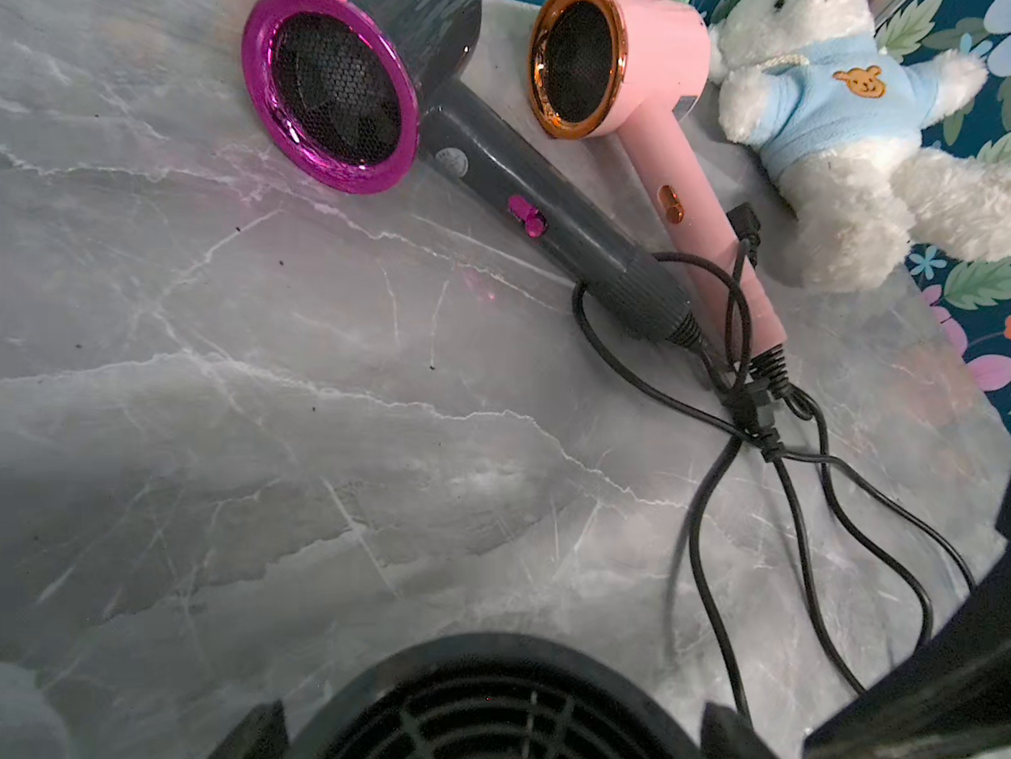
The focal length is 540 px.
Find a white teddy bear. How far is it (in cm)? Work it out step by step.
Pixel: (829, 109)
Opposite edges: (789, 204), (967, 55)
Size in the image = √((967 - 789)² + (204 - 55)²) = 232 px
Actual size ≈ 17.7 cm
Distance from the camera = focal length × actual size / size in the image = 540 × 17.7 / 232 = 41.2 cm
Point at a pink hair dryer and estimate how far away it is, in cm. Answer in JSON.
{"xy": [620, 45], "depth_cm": 30.1}
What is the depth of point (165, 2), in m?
0.251
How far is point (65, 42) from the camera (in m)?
0.220
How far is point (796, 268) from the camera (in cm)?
41.9
